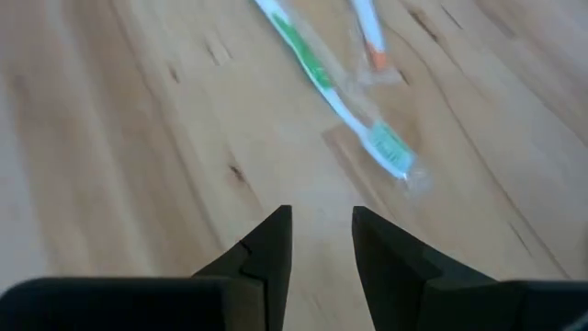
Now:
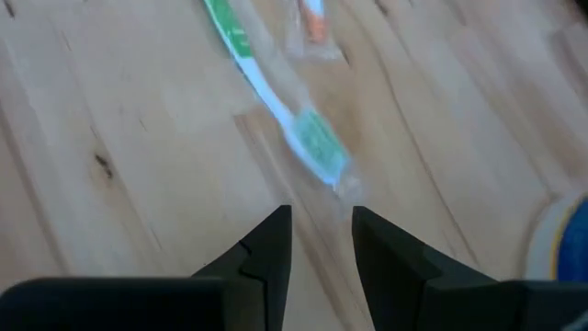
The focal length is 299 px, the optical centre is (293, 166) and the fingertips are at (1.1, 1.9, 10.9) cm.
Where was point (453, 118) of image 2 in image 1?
[507, 118]
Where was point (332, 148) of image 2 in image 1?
[400, 150]
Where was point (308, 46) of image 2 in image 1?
[374, 74]
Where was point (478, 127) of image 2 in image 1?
[533, 124]
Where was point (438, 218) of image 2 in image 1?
[498, 202]
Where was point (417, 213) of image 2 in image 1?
[477, 199]
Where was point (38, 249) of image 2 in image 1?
[203, 231]
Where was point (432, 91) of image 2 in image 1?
[485, 98]
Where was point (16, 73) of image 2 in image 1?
[180, 116]
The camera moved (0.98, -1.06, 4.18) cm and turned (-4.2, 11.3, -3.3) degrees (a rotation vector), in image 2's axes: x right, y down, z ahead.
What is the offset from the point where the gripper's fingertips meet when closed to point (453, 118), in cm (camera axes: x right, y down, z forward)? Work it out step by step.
Same point in image 1: (507, 118)
Lens distortion: small, but the point shifts too little to triangulate reliably
Depth: about 15.4 cm
Right of the camera = (x - centre x) * depth / focal length = (453 - 293) * 15.4 / 299 = 8.2 cm
Down from the camera = (y - centre y) * depth / focal length = (118 - 166) * 15.4 / 299 = -2.5 cm
Offset = (right, down, depth) - fingertips = (8.2, -2.5, 15.4) - (1.1, 1.9, 10.9) = (7.1, -4.4, 4.5) cm
Would the fingertips close on that exact spot? no
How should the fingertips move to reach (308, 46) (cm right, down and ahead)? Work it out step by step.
Same point in image 1: (374, 74)
Lens distortion: small
Without the rotation = (374, 74) rotated by (4.2, -11.3, 3.3) degrees = (320, 56)
Shift in x = 320 - 308 = 12 px
Pixels from centre = 320 - 293 = 27 px
Depth = (focal length * move right - pixels from centre * move ahead) / shift = (299 * 0.98 - 27 * 4.18) / 12 = (293.02 - 112.86) / 12 = 180.16 / 12 = 15.0 cm
Right of the camera = (x - centre x) * depth / focal length = (308 - 293) * 15.0 / 299 = 0.8 cm
Down from the camera = (y - centre y) * depth / focal length = (46 - 166) * 15.0 / 299 = -6.0 cm
Offset = (right, down, depth) - fingertips = (0.8, -6.0, 15.0) - (1.1, 1.9, 10.9) = (-0.3, -7.9, 4.1) cm
Would the fingertips close on that exact spot? no
